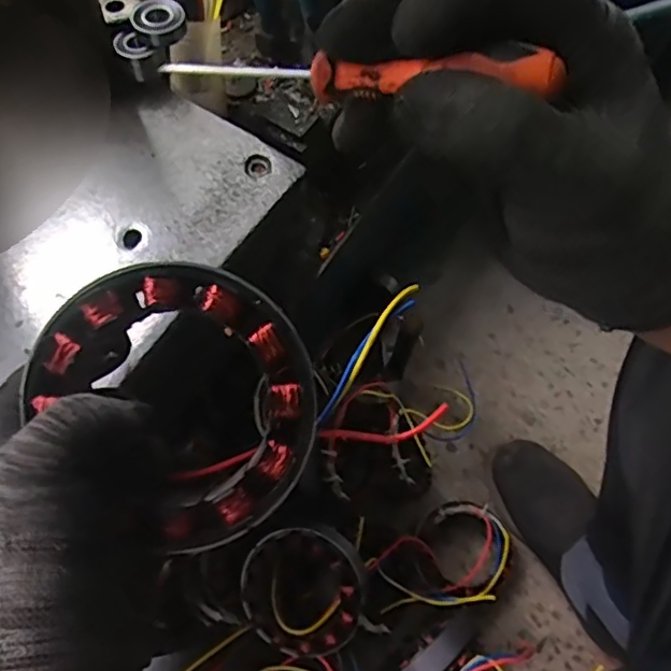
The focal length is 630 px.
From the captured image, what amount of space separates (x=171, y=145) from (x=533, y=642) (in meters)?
0.685

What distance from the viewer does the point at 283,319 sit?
25.6cm

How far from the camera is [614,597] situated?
0.655 meters

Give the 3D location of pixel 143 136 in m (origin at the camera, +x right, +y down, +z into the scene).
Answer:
(-0.141, -0.147, 0.463)

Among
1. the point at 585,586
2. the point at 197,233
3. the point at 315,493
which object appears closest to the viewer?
the point at 197,233

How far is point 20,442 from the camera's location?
0.219 metres

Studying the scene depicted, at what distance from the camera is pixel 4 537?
0.663ft

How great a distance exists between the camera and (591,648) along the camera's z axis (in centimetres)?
74.3

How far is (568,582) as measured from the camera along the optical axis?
718mm

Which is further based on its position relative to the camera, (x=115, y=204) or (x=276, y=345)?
(x=115, y=204)

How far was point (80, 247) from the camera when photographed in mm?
420

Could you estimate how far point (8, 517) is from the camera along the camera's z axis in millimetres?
204

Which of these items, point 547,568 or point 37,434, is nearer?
point 37,434

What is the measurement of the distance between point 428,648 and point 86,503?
0.521 metres

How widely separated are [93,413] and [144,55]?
1.100 ft

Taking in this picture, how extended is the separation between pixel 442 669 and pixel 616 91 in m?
0.597

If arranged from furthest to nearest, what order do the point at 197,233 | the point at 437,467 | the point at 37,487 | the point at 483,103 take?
the point at 437,467
the point at 197,233
the point at 37,487
the point at 483,103

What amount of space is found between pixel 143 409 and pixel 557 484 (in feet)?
2.155

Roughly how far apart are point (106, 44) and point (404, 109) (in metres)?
0.360

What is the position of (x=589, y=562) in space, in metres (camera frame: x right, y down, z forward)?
(0.274, 0.245, 0.677)

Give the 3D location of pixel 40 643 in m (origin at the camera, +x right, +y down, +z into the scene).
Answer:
(-0.093, 0.097, 0.198)

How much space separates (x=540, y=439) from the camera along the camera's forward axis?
85.8 centimetres

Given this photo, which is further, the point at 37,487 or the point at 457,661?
the point at 457,661
